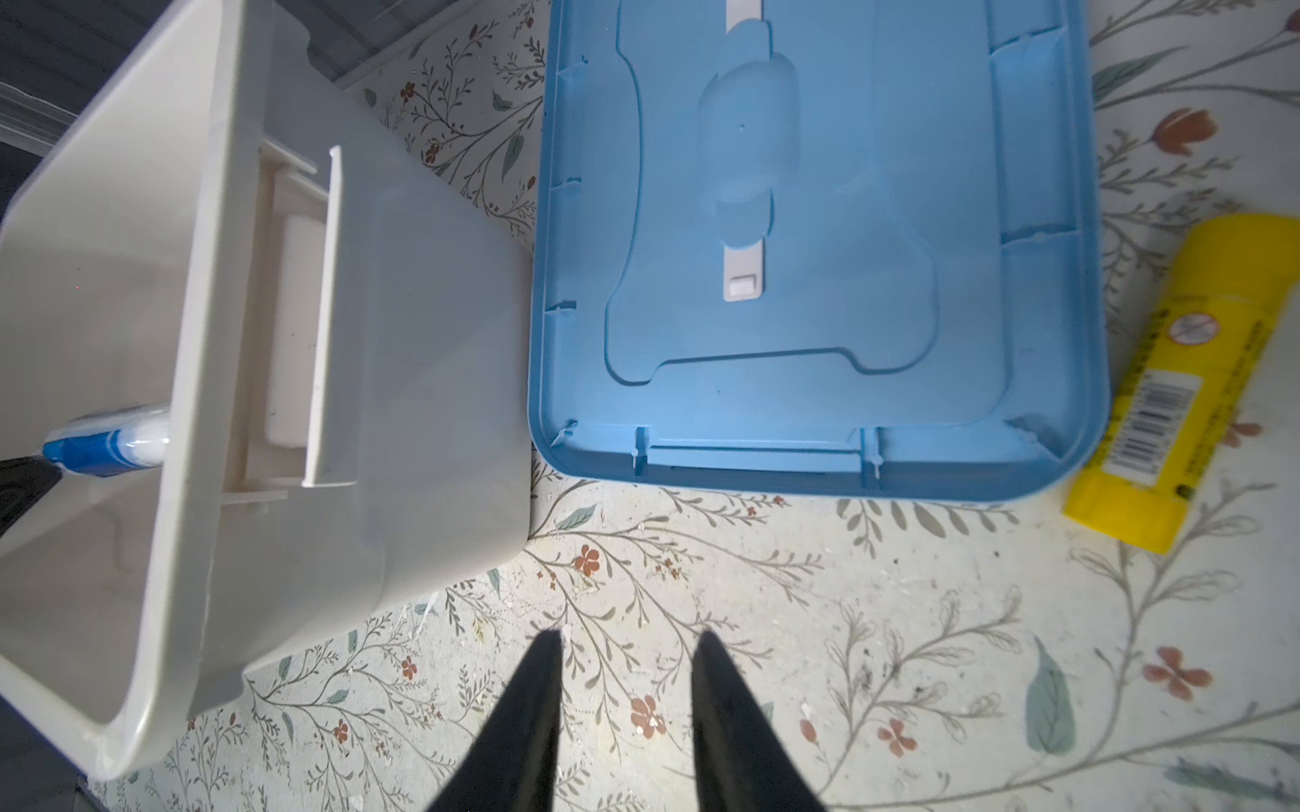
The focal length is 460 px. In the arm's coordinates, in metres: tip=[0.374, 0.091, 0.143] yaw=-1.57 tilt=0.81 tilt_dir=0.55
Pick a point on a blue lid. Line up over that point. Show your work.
Blue lid: at (810, 245)
Where the gripper would land: (759, 566)
Offset right in the picture: about 0.033 m
Offset up in the picture: about 0.136 m
Picture right, in the arm's axes = (cos(yaw), sin(yaw)) = (cos(-1.57), sin(-1.57)) = (0.001, -1.000)
Picture up, in the arm's axes = (-sin(yaw), cos(yaw)) = (1.000, 0.001)
Move = offset right * picture right + offset up * picture up = 0.033 * (0.001, -1.000) + 0.136 * (1.000, 0.001) = (0.136, -0.033) m
Goal = tip + move = (0.374, 0.091) + (0.136, -0.033) = (0.510, 0.058) m
Length of the move = sqrt(0.136^2 + (-0.033)^2) = 0.140 m
Lined up before moving (within 0.02 m)? 0.140 >= 0.02, so no
